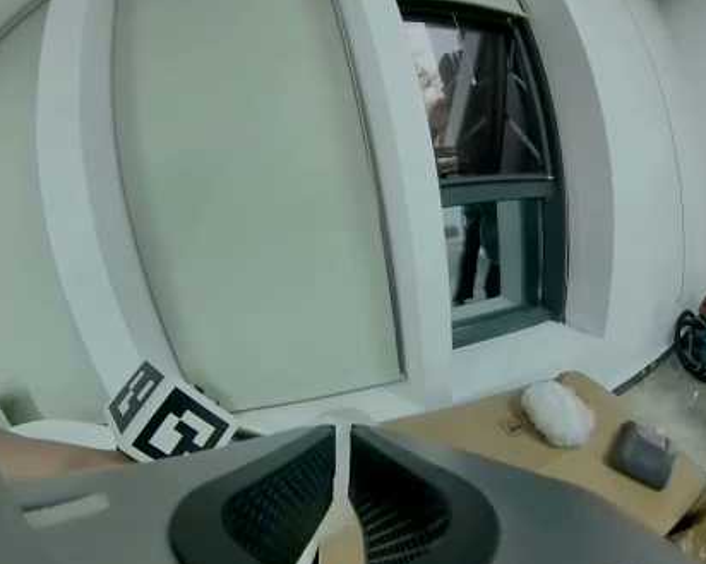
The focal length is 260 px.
Q1. Give me the depth of the spot at pixel x=136, y=191. (Unit: centimetres)
A1. 65.2 cm.

Q2. Give me the depth of the spot at pixel x=525, y=290. (Unit: centimetres)
A2. 127.9 cm.

Q3. Give me the depth of the spot at pixel x=307, y=369. (Unit: centimetres)
A3. 84.8 cm.

Q4. Give me the depth of the spot at pixel x=307, y=414. (Unit: centimetres)
A4. 80.0 cm.

Q5. Give me the depth of the spot at pixel x=333, y=95. (Unit: centimetres)
A5. 70.3 cm.

Q6. Give me the depth of the spot at pixel x=472, y=307. (Unit: centimetres)
A6. 129.1 cm.

Q7. camera to the spot at pixel x=184, y=314 distance pls
(Unit: centimetres)
A7. 74.7 cm.

